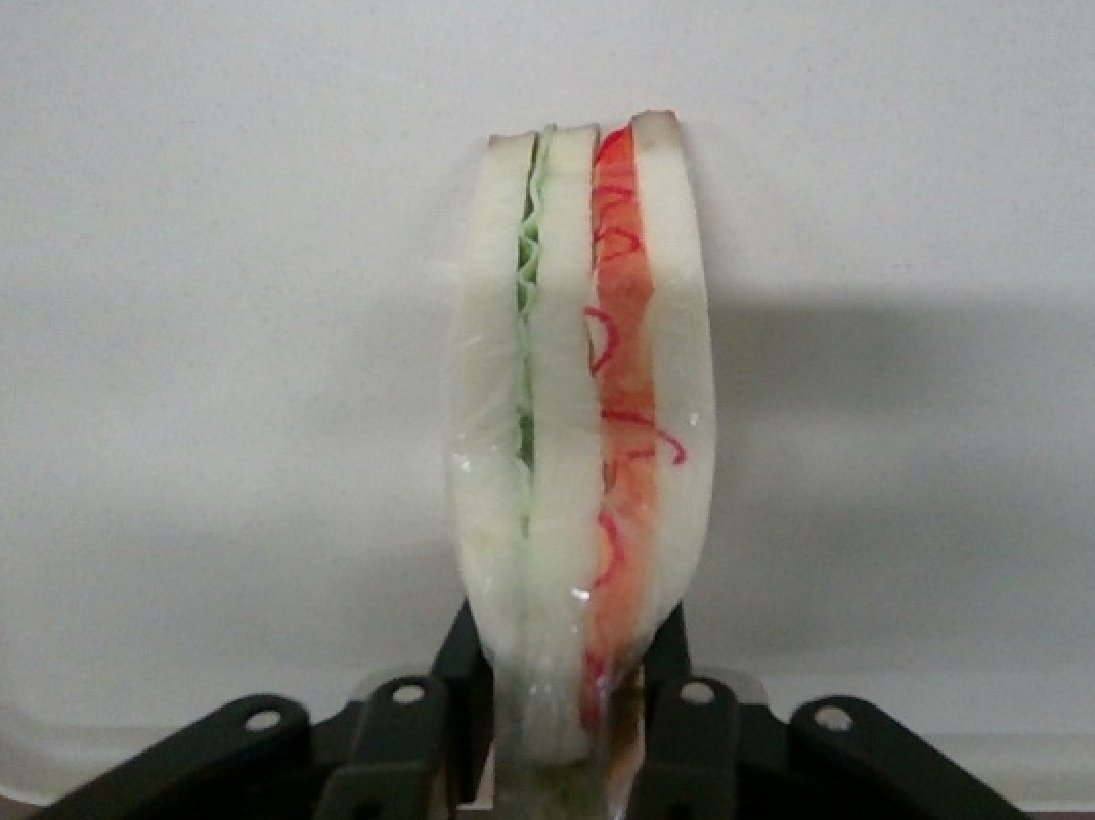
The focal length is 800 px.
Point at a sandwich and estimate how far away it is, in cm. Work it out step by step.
Pixel: (582, 469)
Opposite edges: (449, 484), (713, 484)
Size in pixels = 713 − 449 = 264 px
True size ≈ 4.7 cm
Depth = focal length × true size / size in pixels = 800 × 4.7 / 264 = 14.2 cm
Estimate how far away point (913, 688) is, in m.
0.236
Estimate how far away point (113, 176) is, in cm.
19.6
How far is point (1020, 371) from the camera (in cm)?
21.1
